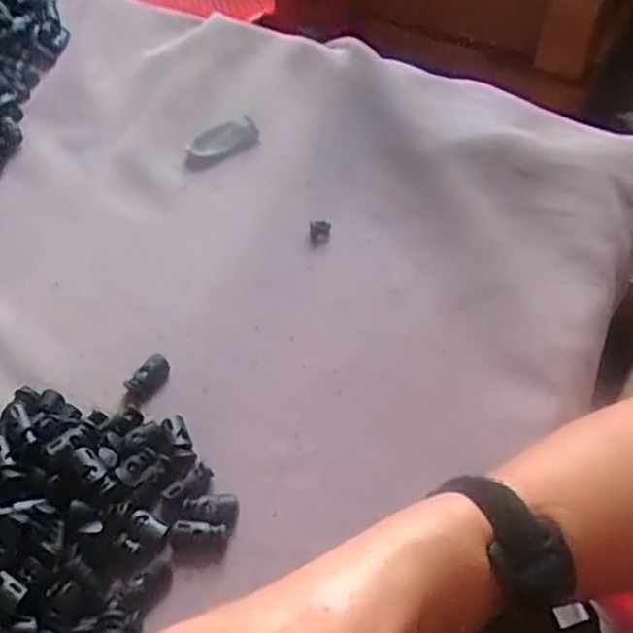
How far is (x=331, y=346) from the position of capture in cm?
40.0

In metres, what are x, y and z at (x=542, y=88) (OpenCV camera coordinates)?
(0.388, -0.392, 1.133)

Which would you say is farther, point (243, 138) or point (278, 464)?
point (243, 138)

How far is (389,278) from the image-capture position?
431 millimetres

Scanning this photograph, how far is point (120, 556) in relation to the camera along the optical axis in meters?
0.32

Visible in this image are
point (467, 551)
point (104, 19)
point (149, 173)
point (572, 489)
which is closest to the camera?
point (467, 551)

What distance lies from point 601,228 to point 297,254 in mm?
203

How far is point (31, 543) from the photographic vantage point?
0.30 meters

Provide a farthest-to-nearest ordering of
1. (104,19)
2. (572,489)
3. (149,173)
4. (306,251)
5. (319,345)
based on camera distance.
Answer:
1. (104,19)
2. (149,173)
3. (306,251)
4. (319,345)
5. (572,489)

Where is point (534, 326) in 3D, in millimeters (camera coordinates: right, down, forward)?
(132, 6, 399)

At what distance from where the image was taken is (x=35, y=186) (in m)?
0.49

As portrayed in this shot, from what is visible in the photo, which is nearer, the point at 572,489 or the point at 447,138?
the point at 572,489

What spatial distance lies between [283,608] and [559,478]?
13.4 cm

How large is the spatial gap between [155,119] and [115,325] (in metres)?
0.21

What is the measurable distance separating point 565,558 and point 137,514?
0.20 metres

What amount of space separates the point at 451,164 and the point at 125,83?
11.67 inches

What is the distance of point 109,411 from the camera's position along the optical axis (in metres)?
0.38

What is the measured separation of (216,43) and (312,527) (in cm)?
43.0

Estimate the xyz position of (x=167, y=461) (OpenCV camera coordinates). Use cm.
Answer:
(-7.8, 7.6, 34.5)

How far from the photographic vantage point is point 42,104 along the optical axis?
1.812 feet

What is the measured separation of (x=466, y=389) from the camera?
37.4 centimetres

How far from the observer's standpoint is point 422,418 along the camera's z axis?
36.6 centimetres

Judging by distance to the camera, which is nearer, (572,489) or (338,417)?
(572,489)
